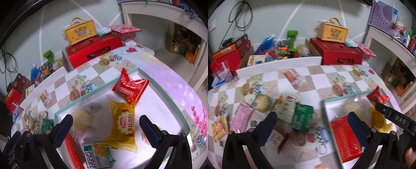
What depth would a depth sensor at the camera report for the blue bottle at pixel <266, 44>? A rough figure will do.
43 cm

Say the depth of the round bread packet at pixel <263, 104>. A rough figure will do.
20 cm

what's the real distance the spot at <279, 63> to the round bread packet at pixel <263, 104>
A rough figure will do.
18 cm

